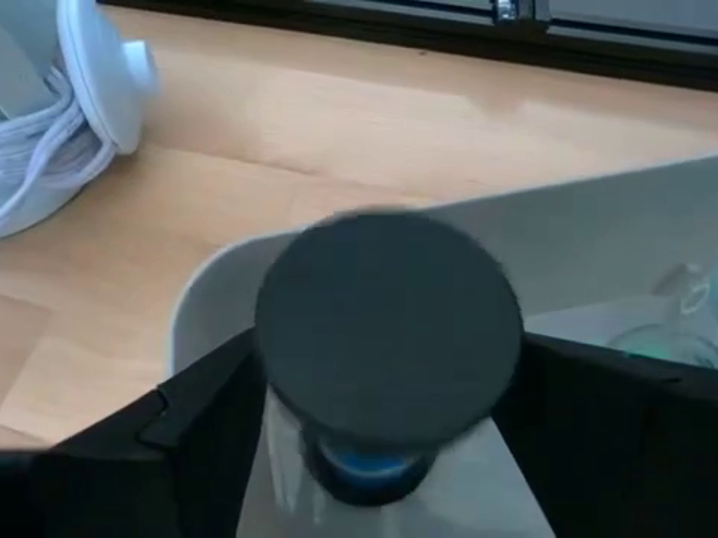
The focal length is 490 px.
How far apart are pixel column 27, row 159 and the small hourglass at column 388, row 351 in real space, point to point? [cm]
17.9
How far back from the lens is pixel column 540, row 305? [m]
0.186
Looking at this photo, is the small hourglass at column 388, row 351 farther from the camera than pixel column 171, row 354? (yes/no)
No
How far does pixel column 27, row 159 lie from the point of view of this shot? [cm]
18.1
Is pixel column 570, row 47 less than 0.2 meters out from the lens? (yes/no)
No
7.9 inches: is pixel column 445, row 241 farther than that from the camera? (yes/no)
No
